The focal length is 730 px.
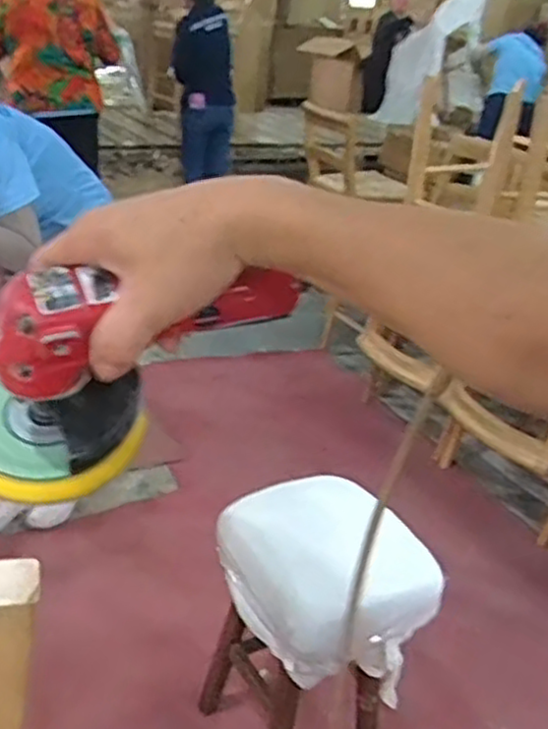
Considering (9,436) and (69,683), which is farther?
(69,683)

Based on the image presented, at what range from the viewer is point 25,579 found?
353 mm

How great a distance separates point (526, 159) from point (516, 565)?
4.591 feet

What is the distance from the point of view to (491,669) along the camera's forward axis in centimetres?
187.2

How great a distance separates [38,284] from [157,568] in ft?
5.231

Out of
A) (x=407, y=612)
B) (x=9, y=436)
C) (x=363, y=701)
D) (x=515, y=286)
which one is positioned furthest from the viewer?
(x=363, y=701)

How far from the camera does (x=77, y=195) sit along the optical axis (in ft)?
5.271

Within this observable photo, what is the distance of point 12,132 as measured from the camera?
1.411 meters

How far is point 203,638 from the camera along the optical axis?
5.438ft

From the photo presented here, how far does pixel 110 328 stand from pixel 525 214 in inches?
84.25

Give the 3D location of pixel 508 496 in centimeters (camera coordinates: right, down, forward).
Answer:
(73.5, 41.7, 232.1)

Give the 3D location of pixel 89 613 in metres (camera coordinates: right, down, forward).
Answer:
(-0.434, 0.585, 1.674)

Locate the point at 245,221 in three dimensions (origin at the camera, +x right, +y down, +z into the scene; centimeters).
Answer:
(-1.4, -7.0, 35.7)

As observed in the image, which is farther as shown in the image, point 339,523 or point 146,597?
point 146,597

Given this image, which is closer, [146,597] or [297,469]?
[146,597]

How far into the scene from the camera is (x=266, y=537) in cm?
123.7

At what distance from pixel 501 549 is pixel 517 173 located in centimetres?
137.2

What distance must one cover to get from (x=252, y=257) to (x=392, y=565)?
38.12 inches

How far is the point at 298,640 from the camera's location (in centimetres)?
110.5

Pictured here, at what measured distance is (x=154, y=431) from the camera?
8.345 feet

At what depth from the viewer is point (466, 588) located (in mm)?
2113

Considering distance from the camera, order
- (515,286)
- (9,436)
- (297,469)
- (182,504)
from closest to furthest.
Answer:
1. (515,286)
2. (9,436)
3. (182,504)
4. (297,469)

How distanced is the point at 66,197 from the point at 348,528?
0.919 metres
